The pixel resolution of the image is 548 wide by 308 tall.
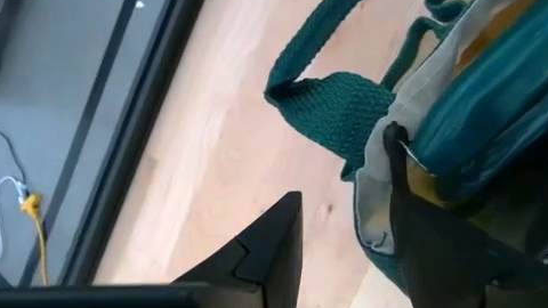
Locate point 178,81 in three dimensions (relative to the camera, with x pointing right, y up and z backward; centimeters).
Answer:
(-7.7, 6.0, -30.9)

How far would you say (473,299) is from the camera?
60mm

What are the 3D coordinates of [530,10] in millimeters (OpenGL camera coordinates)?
(72, 40, -95)

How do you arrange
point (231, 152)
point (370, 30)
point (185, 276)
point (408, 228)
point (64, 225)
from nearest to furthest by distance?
point (185, 276)
point (408, 228)
point (370, 30)
point (231, 152)
point (64, 225)

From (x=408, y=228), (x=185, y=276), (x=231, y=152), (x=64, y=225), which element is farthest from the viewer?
(x=64, y=225)

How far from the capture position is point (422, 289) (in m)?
0.081

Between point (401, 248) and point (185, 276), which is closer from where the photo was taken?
point (185, 276)

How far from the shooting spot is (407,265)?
9.0 cm

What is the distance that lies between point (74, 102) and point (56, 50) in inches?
10.97

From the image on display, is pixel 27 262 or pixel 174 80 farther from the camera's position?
pixel 27 262

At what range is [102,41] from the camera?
1611 millimetres

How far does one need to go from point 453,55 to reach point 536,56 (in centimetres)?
2.1

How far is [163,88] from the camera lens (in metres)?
0.309

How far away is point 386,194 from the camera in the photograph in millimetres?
109

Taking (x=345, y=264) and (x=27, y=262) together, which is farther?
(x=27, y=262)

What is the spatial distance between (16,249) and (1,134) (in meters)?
0.560

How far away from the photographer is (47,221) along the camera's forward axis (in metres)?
1.737

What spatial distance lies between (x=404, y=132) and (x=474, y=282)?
0.174ft

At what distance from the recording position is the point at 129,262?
329 mm

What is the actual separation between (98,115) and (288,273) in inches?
67.07

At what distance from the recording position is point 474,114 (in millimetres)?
98

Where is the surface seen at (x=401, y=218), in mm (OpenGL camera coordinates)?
(33, -17, -93)

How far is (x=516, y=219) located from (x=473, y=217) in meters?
0.014
